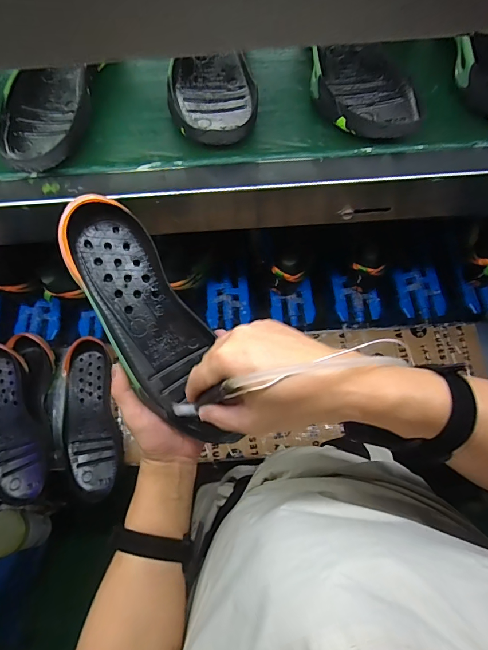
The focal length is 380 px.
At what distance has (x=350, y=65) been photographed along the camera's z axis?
48.7 centimetres

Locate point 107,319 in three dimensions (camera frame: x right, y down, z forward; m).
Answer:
(-0.141, -0.006, 0.393)

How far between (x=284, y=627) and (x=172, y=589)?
0.799ft

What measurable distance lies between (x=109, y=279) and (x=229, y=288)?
487 mm

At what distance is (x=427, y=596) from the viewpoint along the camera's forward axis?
0.191 meters

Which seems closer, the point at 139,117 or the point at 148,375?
the point at 148,375

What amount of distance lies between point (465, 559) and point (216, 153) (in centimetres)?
44.6

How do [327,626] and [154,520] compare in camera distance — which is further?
[154,520]

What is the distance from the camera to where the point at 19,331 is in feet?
2.794

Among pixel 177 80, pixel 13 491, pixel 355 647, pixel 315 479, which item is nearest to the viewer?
pixel 355 647

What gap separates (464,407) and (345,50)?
1.536ft

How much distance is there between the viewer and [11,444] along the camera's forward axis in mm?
684

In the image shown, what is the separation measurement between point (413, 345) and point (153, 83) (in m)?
0.671

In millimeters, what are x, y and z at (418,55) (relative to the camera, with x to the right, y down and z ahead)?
(236, -365, 514)

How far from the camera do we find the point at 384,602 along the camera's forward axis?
0.182 m

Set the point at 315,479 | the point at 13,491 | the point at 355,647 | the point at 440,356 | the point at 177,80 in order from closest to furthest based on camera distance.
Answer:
the point at 355,647
the point at 315,479
the point at 177,80
the point at 13,491
the point at 440,356

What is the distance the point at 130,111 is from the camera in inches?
19.30

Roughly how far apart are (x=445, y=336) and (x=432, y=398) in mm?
606

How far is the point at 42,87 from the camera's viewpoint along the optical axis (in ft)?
1.586

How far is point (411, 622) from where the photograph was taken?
0.174m

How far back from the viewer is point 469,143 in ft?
1.524

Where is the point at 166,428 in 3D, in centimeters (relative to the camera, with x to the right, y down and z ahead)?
(-8.3, 11.1, 41.0)
